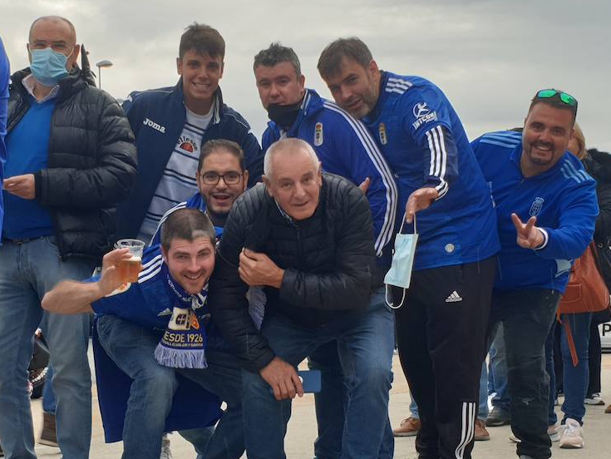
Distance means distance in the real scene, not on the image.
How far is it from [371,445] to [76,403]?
3.87 ft

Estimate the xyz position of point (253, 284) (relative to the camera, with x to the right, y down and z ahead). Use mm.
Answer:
(-199, 210, 4511)

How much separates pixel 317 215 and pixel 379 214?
0.43 metres

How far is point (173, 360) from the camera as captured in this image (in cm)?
460

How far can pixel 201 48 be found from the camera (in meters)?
5.16

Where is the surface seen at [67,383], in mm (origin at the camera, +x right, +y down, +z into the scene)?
(-948, 616, 4683)

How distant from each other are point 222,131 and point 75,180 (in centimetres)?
93

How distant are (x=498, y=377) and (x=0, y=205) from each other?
17.4 feet

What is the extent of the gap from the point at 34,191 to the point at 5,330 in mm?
609

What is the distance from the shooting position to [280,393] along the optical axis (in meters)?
4.53

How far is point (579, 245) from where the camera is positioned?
505 cm

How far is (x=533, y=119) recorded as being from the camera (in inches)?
202

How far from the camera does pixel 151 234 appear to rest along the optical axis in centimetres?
524

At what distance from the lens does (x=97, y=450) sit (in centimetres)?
670

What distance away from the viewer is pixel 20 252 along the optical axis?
4.70 m

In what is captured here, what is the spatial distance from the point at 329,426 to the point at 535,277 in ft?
3.59

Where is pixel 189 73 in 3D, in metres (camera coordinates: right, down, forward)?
(-0.51, -0.68, 5.20)

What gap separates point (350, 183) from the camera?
4.61 meters
